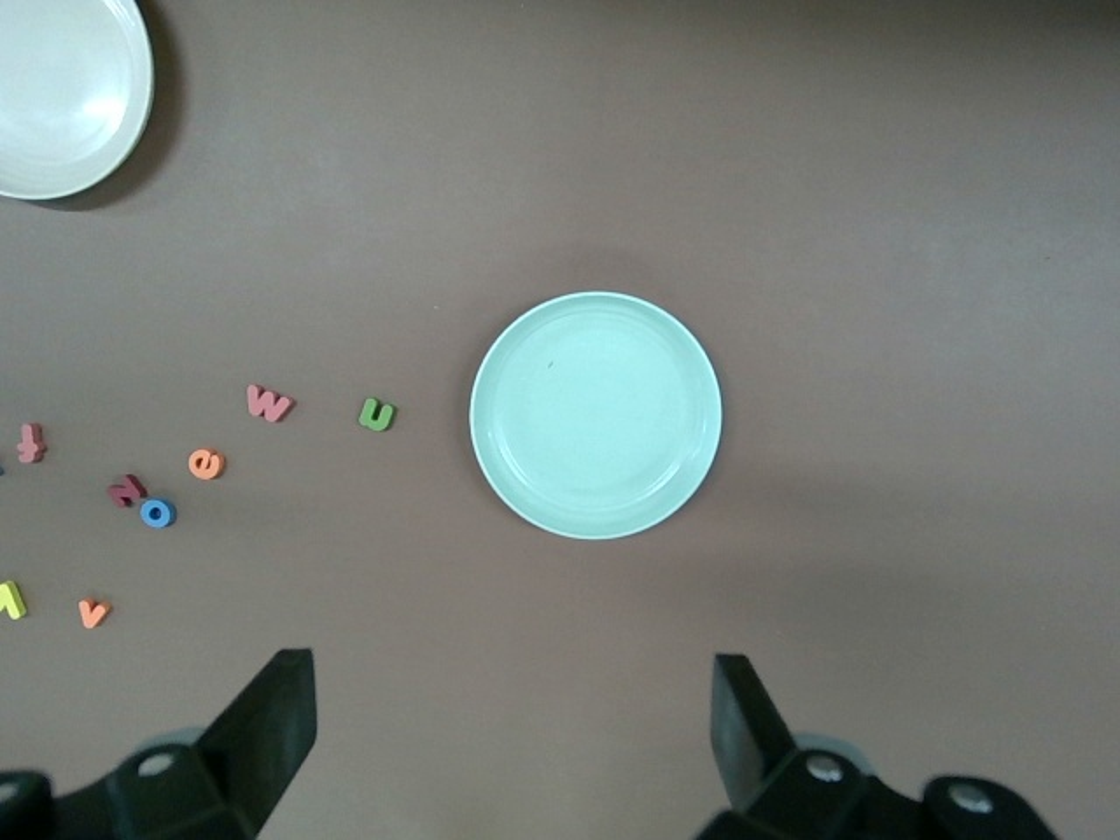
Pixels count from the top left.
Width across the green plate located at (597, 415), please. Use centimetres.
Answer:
19.7 centimetres
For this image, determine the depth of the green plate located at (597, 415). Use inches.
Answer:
21.9 inches
